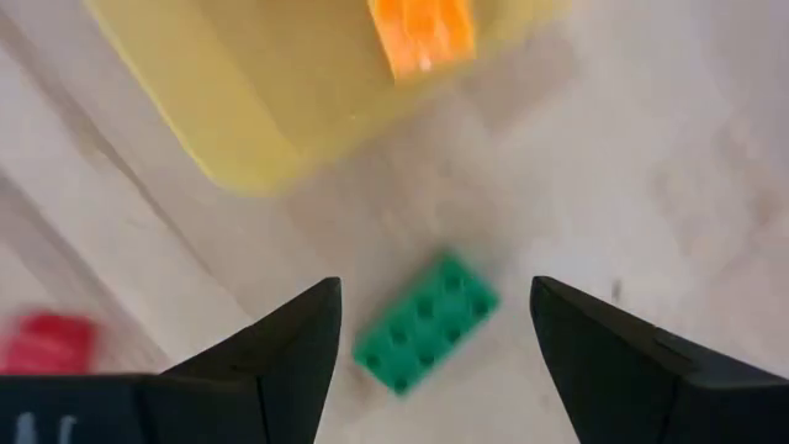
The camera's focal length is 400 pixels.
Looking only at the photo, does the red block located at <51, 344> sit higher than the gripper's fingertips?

No

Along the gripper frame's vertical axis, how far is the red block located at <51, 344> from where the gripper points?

Down by 5.3 cm

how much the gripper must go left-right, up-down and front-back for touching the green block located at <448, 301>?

Right by 1.1 cm, then down by 3.2 cm, then forward by 4.8 cm

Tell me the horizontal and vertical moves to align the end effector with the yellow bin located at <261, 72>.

Left by 6.3 cm, then up by 5.7 cm

